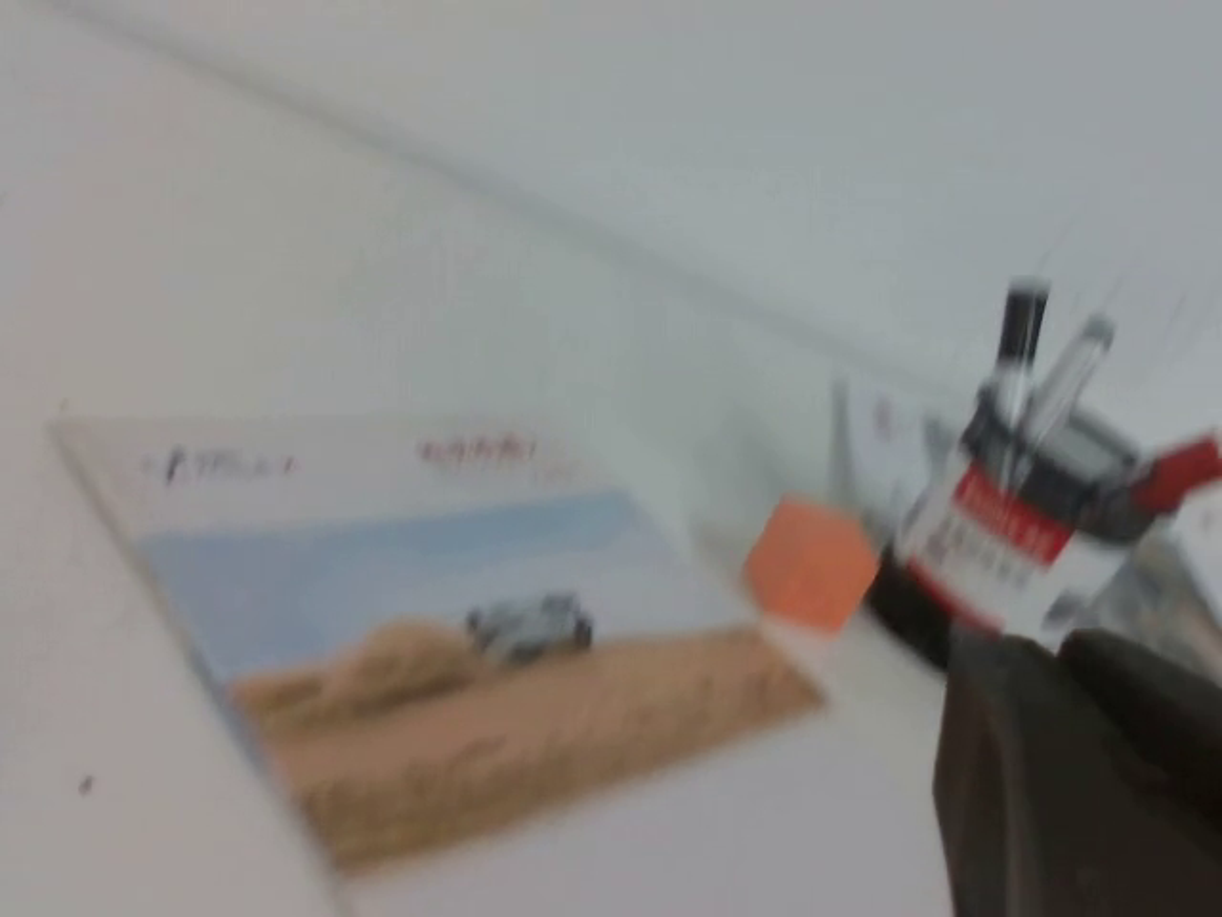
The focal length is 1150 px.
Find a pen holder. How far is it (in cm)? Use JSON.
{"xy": [990, 554], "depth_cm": 49.0}
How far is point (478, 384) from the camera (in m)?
0.57
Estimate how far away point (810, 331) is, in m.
0.81
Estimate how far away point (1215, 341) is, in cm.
78.3
